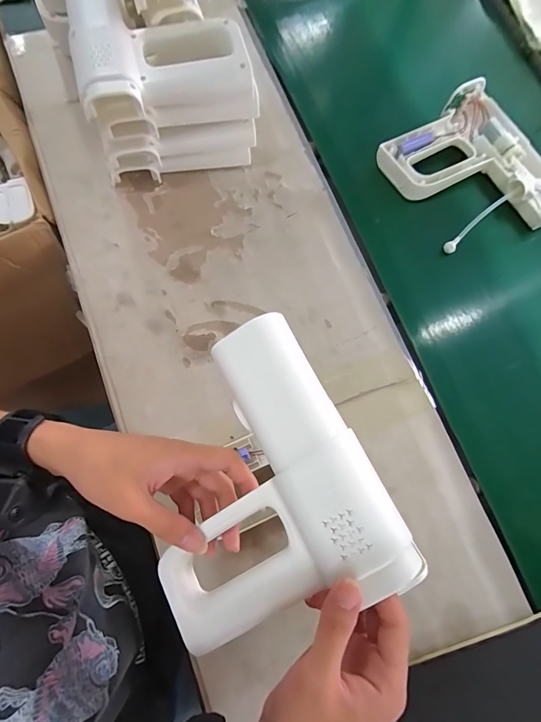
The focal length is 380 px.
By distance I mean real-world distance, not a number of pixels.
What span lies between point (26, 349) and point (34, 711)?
472 mm

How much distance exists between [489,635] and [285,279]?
43.6 centimetres

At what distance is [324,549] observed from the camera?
23.6cm

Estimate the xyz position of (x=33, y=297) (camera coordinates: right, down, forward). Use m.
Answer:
(-0.324, -0.083, 0.514)

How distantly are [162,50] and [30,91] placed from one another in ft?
0.71

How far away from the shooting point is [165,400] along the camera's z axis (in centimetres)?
41.4

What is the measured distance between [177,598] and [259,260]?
0.38 m

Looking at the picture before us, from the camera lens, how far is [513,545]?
0.93m

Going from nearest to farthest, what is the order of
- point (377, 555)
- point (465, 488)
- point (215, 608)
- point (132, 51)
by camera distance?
point (377, 555), point (215, 608), point (465, 488), point (132, 51)

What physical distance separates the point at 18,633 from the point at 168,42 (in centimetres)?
57.7

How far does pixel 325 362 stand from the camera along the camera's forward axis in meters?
0.45

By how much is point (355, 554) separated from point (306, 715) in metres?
0.10

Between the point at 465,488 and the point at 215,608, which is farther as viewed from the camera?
the point at 465,488

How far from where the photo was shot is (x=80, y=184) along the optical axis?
513 millimetres

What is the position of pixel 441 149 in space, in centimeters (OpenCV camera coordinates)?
(23.1, -28.2, 56.2)

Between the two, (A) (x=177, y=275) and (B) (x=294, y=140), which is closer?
(A) (x=177, y=275)

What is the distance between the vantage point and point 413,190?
0.54 meters

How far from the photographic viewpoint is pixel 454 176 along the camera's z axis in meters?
0.54

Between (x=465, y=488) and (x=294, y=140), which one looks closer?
(x=465, y=488)

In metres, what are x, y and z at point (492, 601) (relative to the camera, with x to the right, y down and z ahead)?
(0.227, 0.247, 0.367)

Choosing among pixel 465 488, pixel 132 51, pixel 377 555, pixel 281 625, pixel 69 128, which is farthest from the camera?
pixel 69 128

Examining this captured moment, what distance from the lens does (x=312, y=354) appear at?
452 mm

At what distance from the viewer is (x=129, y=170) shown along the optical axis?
0.49 metres
